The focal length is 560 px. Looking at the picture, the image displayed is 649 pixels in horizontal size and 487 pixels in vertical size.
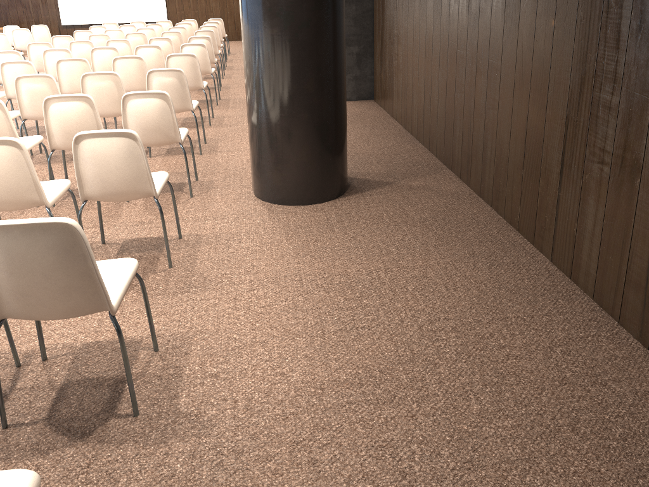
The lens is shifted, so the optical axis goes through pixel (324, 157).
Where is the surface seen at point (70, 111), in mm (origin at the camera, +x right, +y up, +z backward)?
(-1894, 346, -4145)

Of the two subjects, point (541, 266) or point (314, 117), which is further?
point (314, 117)

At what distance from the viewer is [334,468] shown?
1959mm

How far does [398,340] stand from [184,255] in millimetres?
1559

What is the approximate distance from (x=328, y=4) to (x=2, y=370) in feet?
9.51

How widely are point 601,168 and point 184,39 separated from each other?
952 cm

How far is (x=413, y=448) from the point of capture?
2.03m

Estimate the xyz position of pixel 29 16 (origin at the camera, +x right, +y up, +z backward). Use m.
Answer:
(-8.58, 4.11, -16.16)

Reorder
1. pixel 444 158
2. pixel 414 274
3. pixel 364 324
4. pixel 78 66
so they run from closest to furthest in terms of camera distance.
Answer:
pixel 364 324
pixel 414 274
pixel 444 158
pixel 78 66

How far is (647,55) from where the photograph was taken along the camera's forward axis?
7.89 ft

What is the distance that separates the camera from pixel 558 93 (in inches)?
123

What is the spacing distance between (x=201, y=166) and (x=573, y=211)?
3384mm

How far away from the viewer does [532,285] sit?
3.08 metres

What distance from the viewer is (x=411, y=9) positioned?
5872 mm

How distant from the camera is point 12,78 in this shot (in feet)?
20.6

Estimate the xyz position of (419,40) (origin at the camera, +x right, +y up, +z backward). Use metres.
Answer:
(0.97, 1.18, -5.63)

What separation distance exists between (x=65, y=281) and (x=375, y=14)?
6257 millimetres

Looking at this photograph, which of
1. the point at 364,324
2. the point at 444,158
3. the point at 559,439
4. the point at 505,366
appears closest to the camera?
the point at 559,439

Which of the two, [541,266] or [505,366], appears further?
[541,266]

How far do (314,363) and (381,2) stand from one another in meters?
5.53

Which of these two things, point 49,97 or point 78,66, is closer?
point 49,97

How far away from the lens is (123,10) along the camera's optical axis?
16.4m

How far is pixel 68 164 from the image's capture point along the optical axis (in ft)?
17.9
